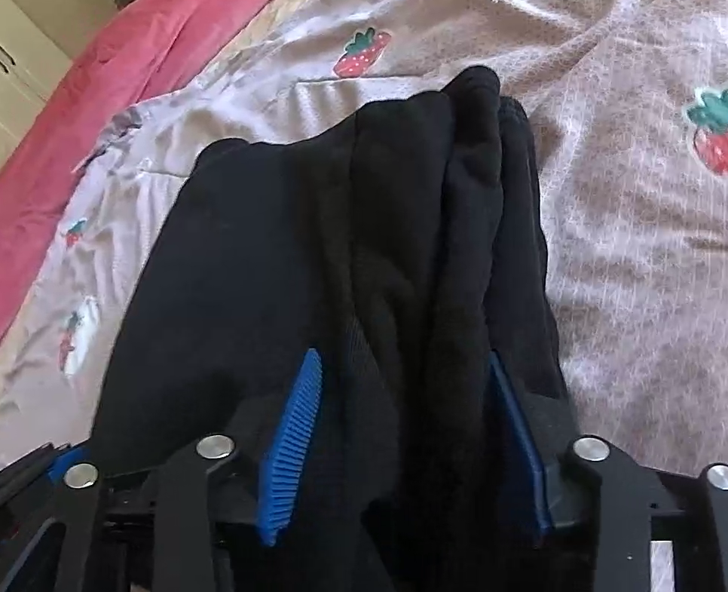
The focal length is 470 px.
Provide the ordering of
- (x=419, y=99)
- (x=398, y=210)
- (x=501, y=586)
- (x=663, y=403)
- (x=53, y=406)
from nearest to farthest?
1. (x=501, y=586)
2. (x=663, y=403)
3. (x=398, y=210)
4. (x=419, y=99)
5. (x=53, y=406)

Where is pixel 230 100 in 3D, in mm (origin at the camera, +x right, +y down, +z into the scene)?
(-138, -193, 424)

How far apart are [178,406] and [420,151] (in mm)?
124

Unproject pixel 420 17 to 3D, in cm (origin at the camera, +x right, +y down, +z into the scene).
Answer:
(4.0, -20.7, 29.9)

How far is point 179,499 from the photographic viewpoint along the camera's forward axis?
0.222 ft

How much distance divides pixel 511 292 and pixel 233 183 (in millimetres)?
151

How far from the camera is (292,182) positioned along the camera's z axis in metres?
0.20

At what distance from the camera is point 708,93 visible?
0.479ft

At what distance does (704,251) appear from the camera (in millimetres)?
127

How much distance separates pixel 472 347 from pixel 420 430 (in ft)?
0.08

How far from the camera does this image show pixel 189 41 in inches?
29.69

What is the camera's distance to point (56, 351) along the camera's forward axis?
16.92 inches

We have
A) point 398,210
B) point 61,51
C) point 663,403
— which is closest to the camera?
point 663,403

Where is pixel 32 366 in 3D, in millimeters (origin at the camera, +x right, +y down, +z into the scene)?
(-414, 99, 466)

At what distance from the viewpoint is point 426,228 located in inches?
5.55

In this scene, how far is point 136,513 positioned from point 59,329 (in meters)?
0.49

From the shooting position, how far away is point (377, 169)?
15.9 centimetres

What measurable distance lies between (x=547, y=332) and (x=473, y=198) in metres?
0.05

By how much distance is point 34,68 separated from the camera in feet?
6.54

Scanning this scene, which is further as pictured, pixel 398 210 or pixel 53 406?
pixel 53 406

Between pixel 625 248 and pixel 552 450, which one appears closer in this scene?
pixel 552 450

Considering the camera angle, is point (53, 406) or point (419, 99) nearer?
point (419, 99)

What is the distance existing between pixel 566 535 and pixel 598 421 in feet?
0.24
